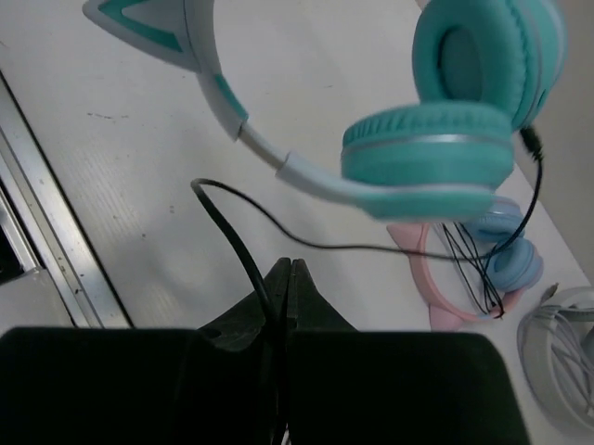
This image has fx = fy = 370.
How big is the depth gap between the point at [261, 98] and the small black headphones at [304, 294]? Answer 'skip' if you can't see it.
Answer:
skip
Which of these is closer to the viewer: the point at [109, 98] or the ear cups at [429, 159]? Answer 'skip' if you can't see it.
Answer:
That's the ear cups at [429, 159].
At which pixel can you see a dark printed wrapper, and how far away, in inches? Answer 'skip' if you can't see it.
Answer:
skip
